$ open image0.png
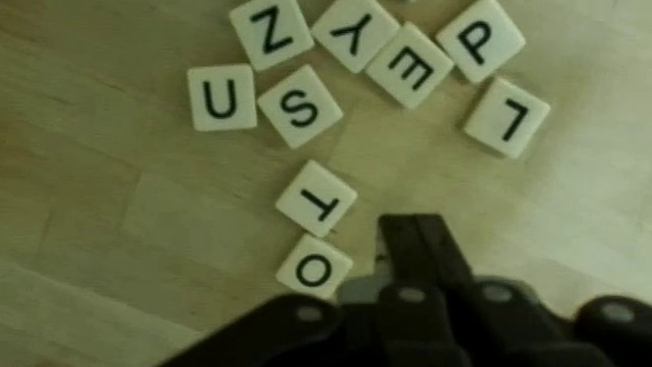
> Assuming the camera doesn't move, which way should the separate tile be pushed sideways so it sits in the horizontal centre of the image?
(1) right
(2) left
2
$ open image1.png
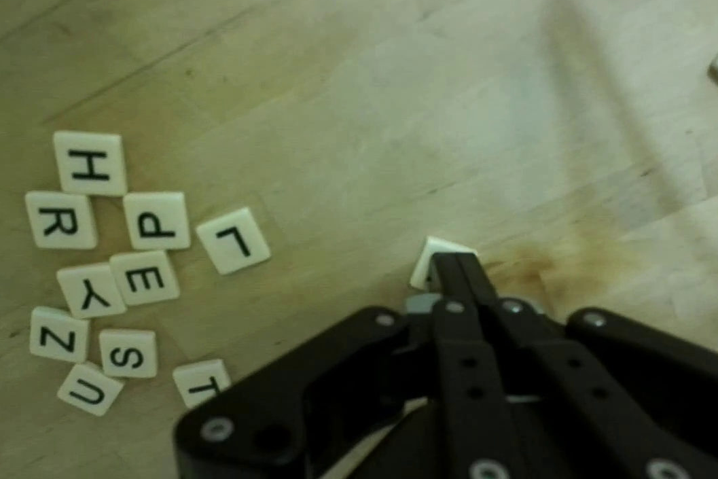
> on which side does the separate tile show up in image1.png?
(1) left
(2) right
1
